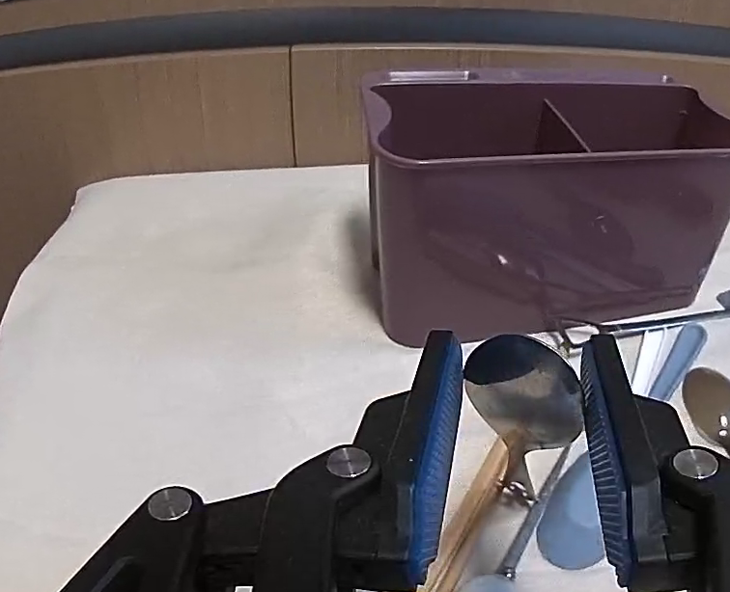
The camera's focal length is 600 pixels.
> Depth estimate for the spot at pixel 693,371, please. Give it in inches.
10.2
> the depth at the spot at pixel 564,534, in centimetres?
20.1
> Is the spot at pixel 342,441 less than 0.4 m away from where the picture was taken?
Yes.
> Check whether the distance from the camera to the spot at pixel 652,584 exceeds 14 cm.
No.
